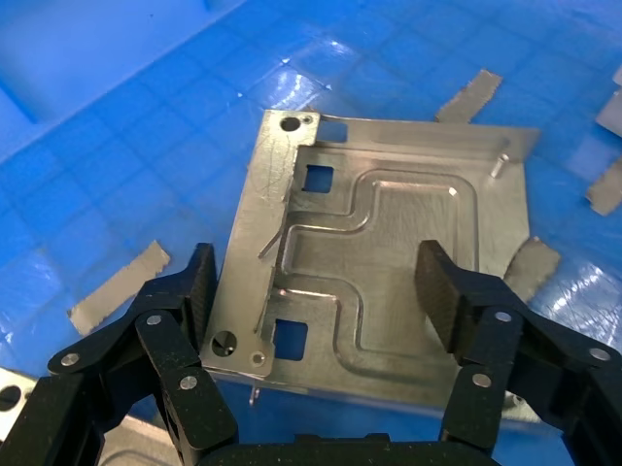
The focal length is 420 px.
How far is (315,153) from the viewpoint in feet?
0.565

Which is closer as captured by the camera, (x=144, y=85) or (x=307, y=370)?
(x=307, y=370)

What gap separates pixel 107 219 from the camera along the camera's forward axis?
0.172 meters

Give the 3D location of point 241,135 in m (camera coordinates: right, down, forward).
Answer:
(-0.031, -0.044, 0.188)

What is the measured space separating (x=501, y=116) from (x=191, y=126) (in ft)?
0.444

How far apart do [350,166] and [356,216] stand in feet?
0.069

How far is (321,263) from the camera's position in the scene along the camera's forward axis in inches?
6.27

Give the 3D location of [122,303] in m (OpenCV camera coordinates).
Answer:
(-0.070, 0.026, 0.152)

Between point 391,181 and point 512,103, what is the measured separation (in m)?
0.064

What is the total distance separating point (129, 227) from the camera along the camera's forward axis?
0.555ft

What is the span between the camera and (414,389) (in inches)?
5.43

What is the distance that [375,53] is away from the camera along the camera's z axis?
205 mm

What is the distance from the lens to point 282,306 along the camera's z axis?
14.6cm

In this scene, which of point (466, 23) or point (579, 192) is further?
point (466, 23)

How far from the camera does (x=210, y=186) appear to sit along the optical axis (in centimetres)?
17.6

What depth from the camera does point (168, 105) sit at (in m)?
0.200

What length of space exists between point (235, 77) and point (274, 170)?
79 millimetres

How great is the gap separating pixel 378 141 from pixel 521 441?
0.116m

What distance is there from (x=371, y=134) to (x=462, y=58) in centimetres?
6.6

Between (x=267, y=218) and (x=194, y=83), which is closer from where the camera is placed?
(x=267, y=218)

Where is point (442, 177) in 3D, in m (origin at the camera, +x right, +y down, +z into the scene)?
(0.052, -0.022, 0.172)
